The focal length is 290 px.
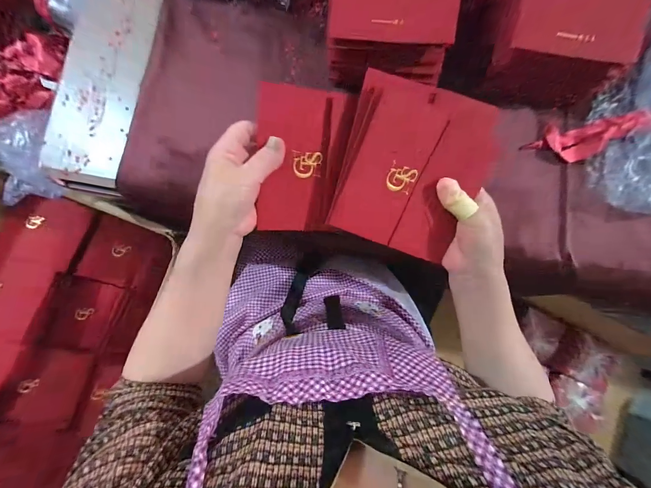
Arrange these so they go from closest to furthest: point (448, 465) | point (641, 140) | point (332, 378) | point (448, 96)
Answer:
point (448, 465), point (332, 378), point (448, 96), point (641, 140)

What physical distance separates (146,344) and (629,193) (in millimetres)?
611

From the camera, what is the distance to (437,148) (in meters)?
0.284

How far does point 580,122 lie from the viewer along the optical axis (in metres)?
0.414

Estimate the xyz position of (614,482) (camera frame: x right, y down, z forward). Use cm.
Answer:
(17.9, 14.7, 17.8)

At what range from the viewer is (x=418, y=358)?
28.2 centimetres

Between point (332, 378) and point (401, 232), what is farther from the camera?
point (401, 232)

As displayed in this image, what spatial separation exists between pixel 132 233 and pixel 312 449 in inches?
24.11

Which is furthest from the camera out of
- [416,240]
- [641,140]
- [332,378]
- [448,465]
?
[641,140]

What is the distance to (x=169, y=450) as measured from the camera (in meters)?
0.224

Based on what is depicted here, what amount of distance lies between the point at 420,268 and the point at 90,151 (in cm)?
55.5

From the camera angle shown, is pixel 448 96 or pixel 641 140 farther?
pixel 641 140

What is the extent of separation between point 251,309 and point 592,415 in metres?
1.021

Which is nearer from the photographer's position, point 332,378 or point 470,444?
point 470,444

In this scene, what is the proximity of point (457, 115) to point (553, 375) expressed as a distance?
0.998 meters

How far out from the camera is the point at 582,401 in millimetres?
835

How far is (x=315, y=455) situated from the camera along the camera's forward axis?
19.2 centimetres

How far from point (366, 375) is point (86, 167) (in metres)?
0.449

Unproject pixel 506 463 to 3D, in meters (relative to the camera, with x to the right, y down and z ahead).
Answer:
(0.115, 0.139, 0.182)

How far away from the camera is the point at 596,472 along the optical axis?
18.5 cm

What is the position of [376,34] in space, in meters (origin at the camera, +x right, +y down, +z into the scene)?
(0.059, -0.242, 0.332)

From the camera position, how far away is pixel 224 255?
0.290 m

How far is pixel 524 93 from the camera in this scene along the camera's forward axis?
41.3cm
